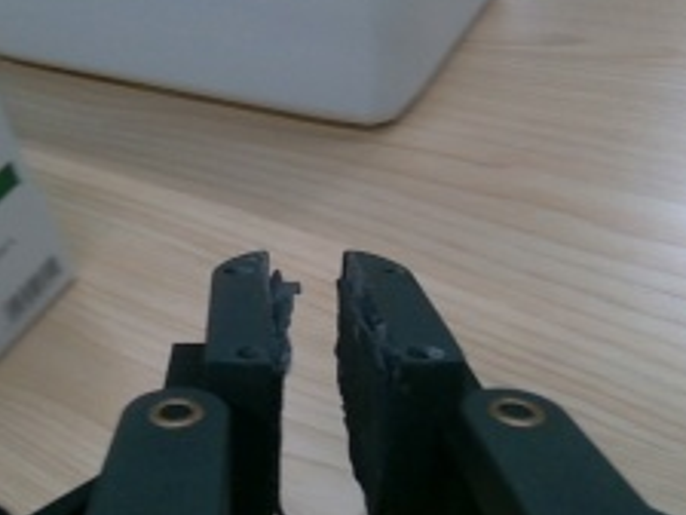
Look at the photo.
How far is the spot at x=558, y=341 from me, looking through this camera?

~17.0 centimetres

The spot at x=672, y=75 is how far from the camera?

~26.0 centimetres

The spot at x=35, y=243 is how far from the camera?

~16.9 centimetres

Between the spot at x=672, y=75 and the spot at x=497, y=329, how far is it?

~14.5 centimetres

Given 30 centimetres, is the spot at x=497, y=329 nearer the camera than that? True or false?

true

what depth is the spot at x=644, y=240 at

~19.6 centimetres

